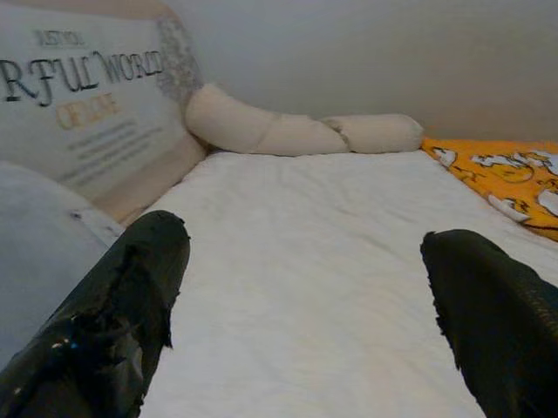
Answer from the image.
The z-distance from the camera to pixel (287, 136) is 1063 millimetres.
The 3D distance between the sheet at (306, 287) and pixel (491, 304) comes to 430 millimetres.
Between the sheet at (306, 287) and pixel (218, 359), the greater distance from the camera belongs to the sheet at (306, 287).
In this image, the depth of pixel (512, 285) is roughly 69 millimetres.
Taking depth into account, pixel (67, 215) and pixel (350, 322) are 344 millimetres apart.
